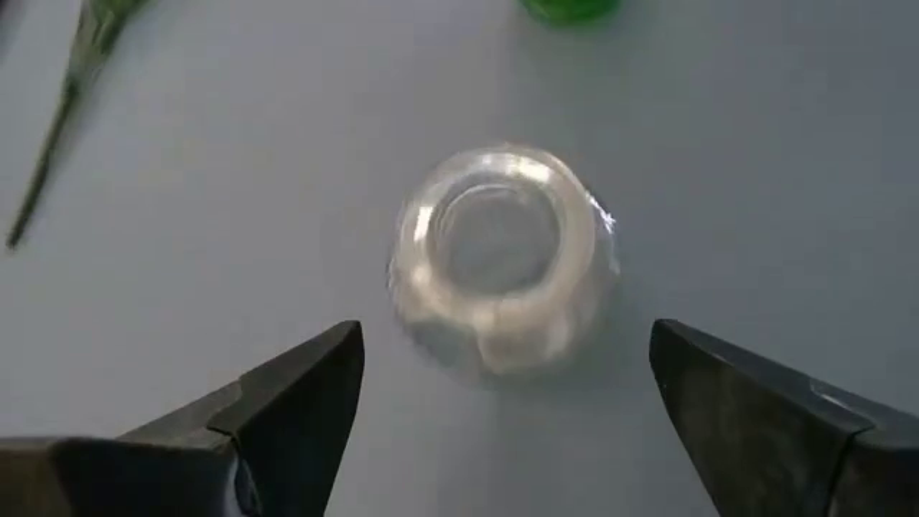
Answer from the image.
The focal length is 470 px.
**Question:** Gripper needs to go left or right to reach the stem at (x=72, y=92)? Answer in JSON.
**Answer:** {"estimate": "left"}

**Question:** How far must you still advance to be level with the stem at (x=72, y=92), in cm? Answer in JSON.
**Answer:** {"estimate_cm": 20.3}

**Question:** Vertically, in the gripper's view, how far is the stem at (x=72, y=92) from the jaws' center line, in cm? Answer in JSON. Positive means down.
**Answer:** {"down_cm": -5.7}

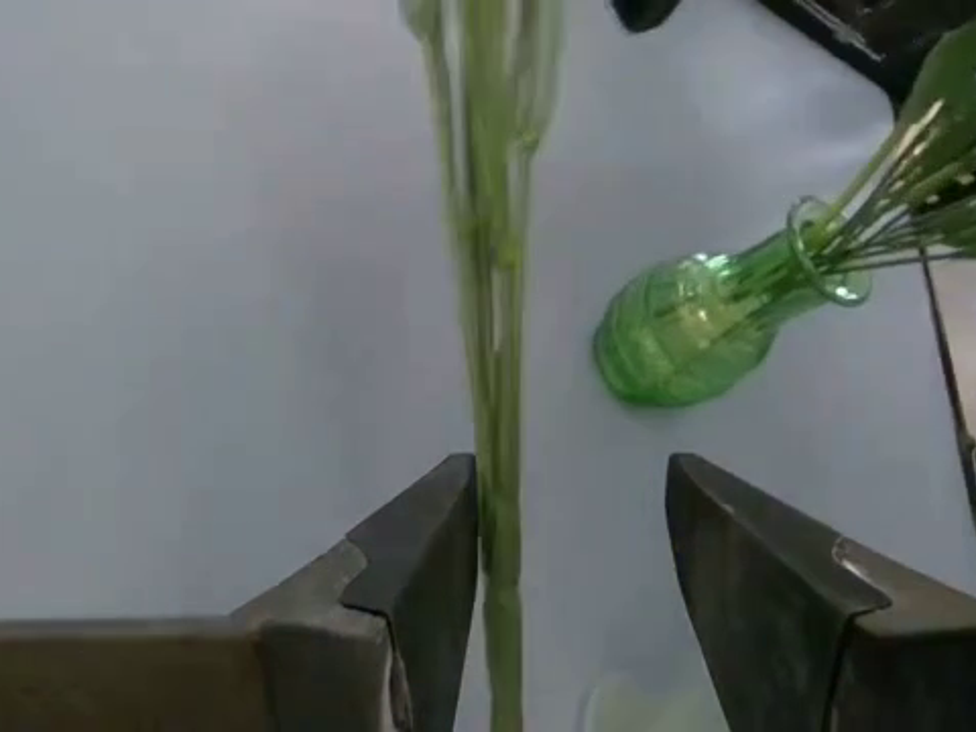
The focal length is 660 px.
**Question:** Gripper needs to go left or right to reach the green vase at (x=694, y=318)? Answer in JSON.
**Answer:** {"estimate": "right"}

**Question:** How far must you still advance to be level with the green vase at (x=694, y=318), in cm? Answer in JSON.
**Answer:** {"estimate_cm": 19.6}

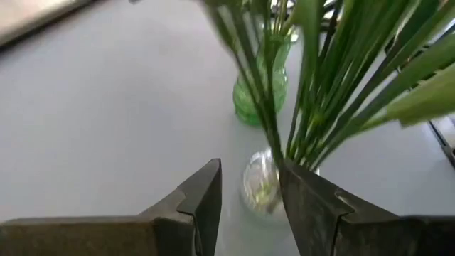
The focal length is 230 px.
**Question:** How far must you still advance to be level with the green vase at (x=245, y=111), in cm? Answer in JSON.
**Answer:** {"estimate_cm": 20.9}

